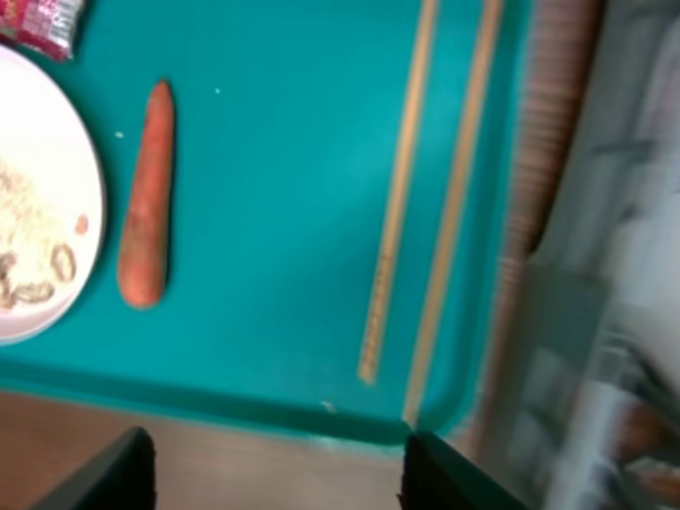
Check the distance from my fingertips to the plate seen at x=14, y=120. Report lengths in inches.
11.6
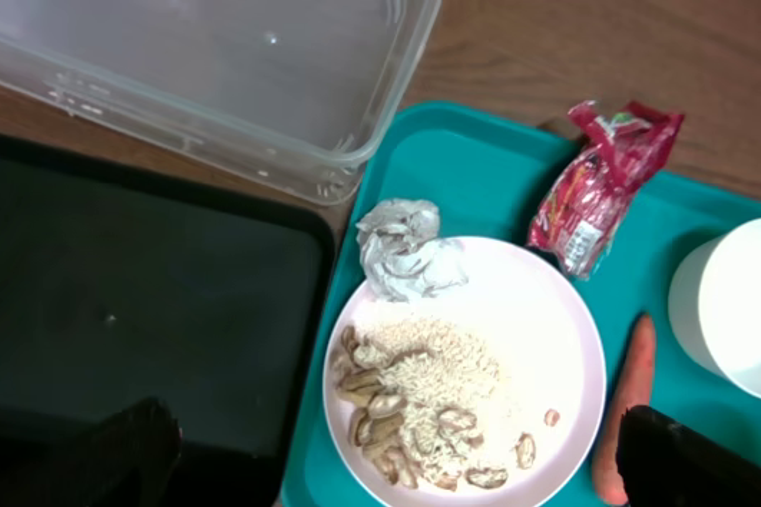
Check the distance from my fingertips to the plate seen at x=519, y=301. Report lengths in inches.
9.3
